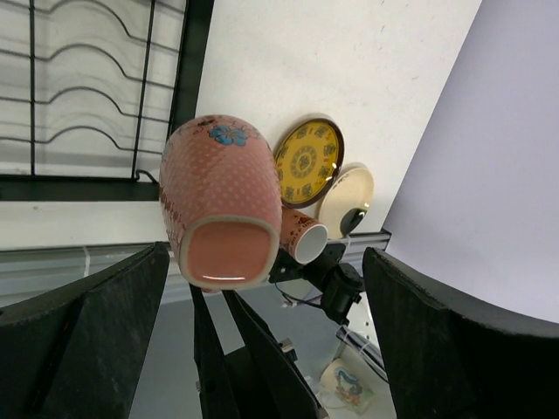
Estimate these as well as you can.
- To get the dish rack @ x=100, y=74 more centred, should the arm rotate the camera a bit left?
a. yes
b. no
- a
- Mirror this picture across its horizontal midline: is the dish rack @ x=100, y=74 now right or left of centre?
a. left
b. right
- a
